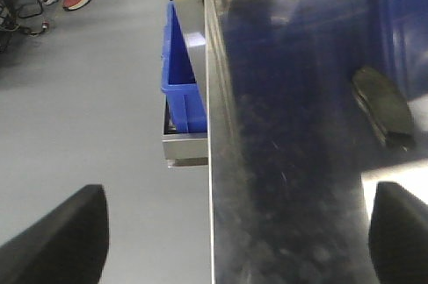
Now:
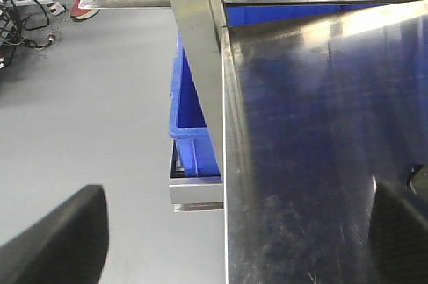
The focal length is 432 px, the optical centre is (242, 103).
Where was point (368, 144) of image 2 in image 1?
[322, 54]
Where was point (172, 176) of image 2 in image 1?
[165, 133]
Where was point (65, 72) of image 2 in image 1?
[59, 56]
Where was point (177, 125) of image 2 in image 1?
[169, 82]
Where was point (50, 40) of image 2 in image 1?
[44, 28]
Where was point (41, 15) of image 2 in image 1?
[34, 4]
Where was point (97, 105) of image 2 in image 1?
[92, 86]
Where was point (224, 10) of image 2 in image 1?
out of view
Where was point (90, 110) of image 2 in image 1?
[85, 90]
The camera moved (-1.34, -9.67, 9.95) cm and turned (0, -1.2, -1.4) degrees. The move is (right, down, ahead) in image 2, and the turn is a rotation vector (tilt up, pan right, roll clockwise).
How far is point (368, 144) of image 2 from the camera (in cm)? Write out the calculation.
In image 1: (322, 54)
Lens distortion: small
Corrected for the turn = (322, 54) rotated by (0, 1.2, 1.4) degrees = (333, 56)
Shift in y = 56 - 144 = -88 px
Pixels from centre = 56 - 103 = -47 px
Depth = (focal length * move down - pixels from centre * move ahead) / shift = (432 * (-9.67) - (-47) * 9.95) / (-88) = (-4177.44 - (-467.65)) / (-88) = -3709.79 / (-88) = 42.2 cm
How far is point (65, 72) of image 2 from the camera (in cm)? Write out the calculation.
In image 1: (59, 56)
Lens distortion: small
Corrected for the turn = (59, 56) rotated by (0, 1.2, 1.4) degrees = (71, 52)
Shift in y = 52 - 72 = -20 px
Pixels from centre = 52 - 103 = -51 px
Depth = (focal length * move down - pixels from centre * move ahead) / shift = (432 * (-9.67) - (-51) * 9.95) / (-20) = (-4177.44 - (-507.45)) / (-20) = -3669.99 / (-20) = 183.5 cm
